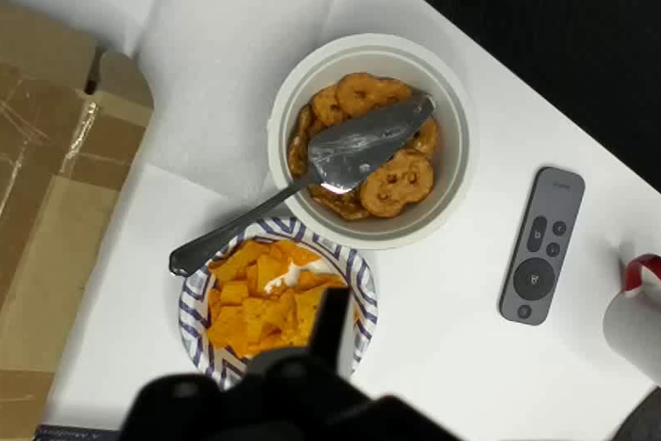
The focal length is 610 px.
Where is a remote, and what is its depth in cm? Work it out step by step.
Location: (542, 247)
Edge pixels: (519, 322), (564, 168)
Apparent size = √((564 - 519)² + (322 - 168)²) = 160 px
Actual size ≈ 14.7 cm
Distance = focal length × actual size / apparent size = 610 × 14.7 / 160 = 56.0 cm
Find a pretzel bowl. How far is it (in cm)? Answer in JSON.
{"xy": [464, 156], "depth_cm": 49.4}
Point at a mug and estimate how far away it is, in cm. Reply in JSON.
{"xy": [639, 326], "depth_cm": 53.6}
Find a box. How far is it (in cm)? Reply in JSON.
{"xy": [9, 215], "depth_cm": 39.7}
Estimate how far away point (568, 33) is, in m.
1.368
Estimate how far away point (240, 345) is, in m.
0.502
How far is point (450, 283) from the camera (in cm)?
54.5
